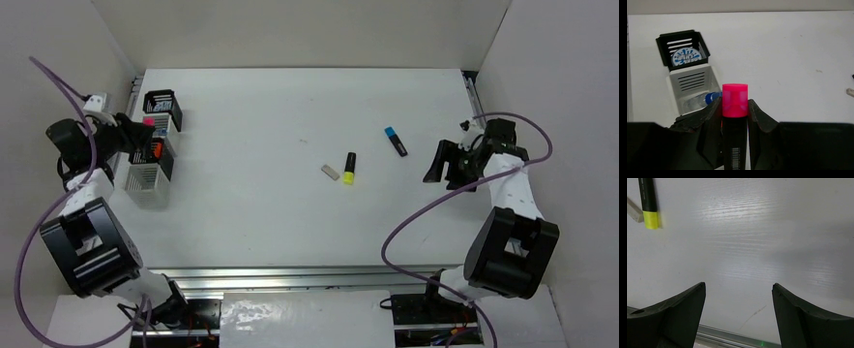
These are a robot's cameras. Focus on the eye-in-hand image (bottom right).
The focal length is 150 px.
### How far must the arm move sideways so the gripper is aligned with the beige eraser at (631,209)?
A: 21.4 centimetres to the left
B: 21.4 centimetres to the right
A

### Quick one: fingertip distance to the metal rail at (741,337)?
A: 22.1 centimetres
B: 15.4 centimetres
A

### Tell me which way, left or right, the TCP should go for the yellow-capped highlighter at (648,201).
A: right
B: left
B

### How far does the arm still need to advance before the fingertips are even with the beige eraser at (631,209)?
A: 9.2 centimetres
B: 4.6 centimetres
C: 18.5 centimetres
C

